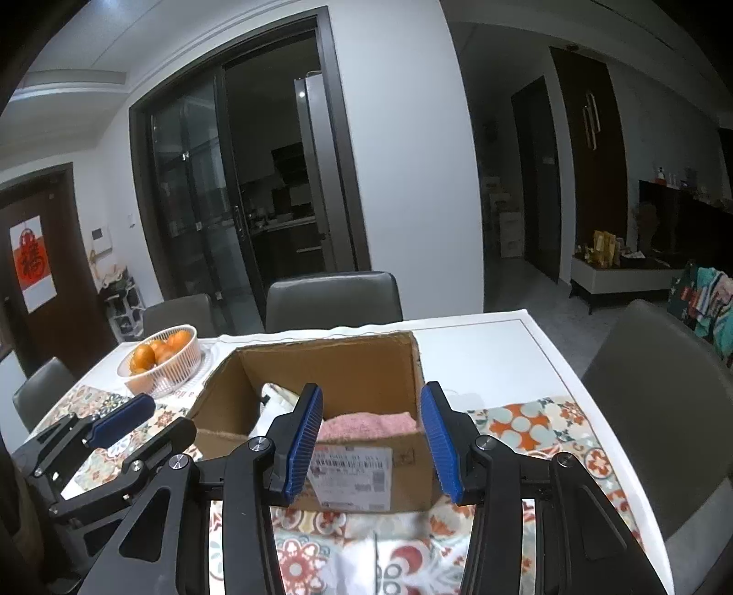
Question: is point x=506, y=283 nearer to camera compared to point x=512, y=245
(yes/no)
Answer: yes

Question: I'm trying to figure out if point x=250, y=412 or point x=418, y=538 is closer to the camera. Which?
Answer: point x=418, y=538

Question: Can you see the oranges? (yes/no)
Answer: yes

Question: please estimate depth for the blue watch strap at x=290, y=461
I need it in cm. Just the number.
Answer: no blue watch strap visible

